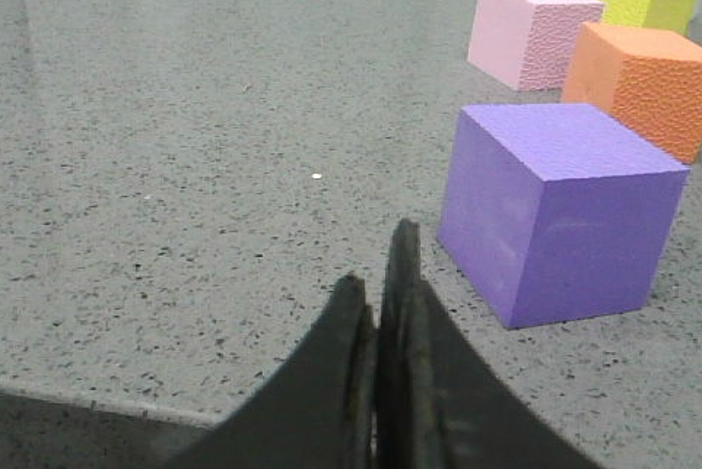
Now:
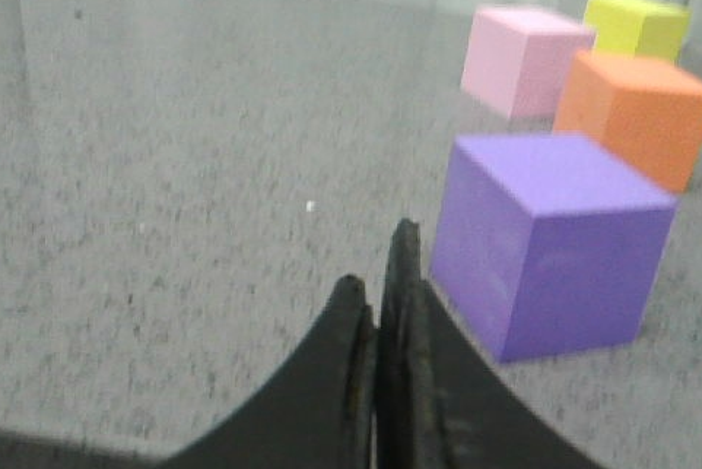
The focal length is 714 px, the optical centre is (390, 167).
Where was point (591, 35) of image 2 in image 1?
[599, 7]
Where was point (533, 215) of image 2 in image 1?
[543, 181]
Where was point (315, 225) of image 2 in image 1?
[322, 195]
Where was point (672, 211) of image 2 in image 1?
[682, 179]
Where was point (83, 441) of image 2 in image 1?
[92, 404]
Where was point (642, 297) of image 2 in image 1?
[653, 262]
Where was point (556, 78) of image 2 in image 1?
[564, 49]
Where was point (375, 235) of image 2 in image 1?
[382, 205]
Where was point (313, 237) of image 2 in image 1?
[319, 207]
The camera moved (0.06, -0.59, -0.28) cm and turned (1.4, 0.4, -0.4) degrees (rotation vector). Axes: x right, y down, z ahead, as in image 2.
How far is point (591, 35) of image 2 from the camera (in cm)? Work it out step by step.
Match in image 1: (599, 7)
Lens distortion: small
Corrected for the turn = (599, 7) rotated by (-1.4, -0.4, 0.4) degrees = (594, 27)
Disparity in y = 27 - 35 = -8 px, too small to triangulate
Depth by eye ≈ 48.8 cm
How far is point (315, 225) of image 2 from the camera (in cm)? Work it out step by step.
Match in image 1: (322, 195)
Lens distortion: small
Corrected for the turn = (322, 195) rotated by (-1.4, -0.4, 0.4) degrees = (317, 212)
Disparity in y = 212 - 225 = -13 px
Pixels from centre = 212 - 167 = 45 px
Depth = (focal length · move down - pixels from centre · move ahead) / disparity = (714 · (-0.59) - 45 · (-0.28)) / (-13) = (-421.26 - (-12.6)) / (-13) = -408.66 / (-13) = 31.4 cm
